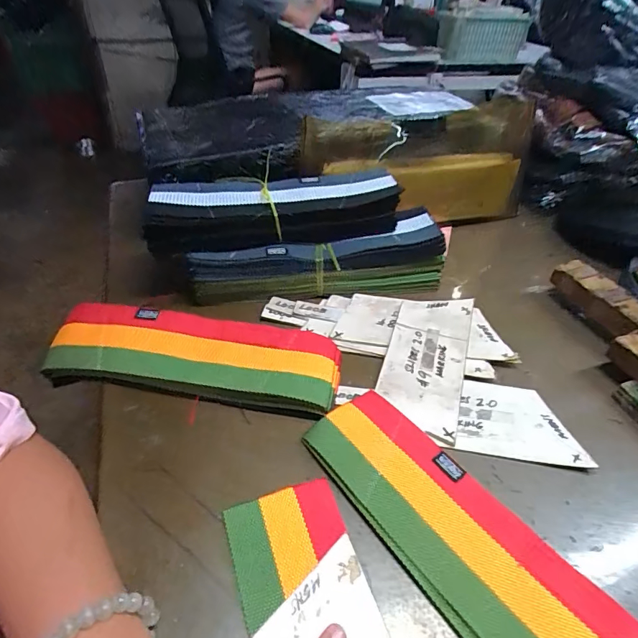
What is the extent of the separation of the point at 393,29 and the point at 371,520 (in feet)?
6.125

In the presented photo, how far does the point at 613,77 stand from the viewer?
59.9 cm

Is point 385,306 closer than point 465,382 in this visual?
No

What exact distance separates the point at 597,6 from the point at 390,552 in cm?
71.7

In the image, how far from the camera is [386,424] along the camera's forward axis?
14.23 inches

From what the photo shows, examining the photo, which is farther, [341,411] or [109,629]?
[341,411]

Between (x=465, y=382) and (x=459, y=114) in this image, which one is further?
(x=459, y=114)

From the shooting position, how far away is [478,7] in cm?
133.0

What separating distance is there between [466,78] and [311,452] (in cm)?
162.1

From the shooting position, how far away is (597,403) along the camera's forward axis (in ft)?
1.311

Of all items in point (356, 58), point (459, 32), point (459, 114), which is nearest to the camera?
point (459, 114)

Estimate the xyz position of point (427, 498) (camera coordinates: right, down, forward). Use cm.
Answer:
(7.8, 13.0, 31.1)

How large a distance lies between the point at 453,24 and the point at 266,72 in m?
1.108

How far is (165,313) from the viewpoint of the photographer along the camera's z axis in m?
0.431

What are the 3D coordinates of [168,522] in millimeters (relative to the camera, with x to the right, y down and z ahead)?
(-107, 145, 307)

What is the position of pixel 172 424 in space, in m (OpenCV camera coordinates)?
(-0.126, 0.090, 0.370)

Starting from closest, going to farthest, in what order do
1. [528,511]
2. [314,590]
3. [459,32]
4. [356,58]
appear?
[314,590], [528,511], [459,32], [356,58]

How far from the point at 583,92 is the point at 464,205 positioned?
0.233 metres

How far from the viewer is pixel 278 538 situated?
0.973 feet

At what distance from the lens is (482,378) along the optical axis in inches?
16.14

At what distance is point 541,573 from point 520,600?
0.026 metres

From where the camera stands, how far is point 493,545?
0.944 feet

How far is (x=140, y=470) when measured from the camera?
33.6 cm
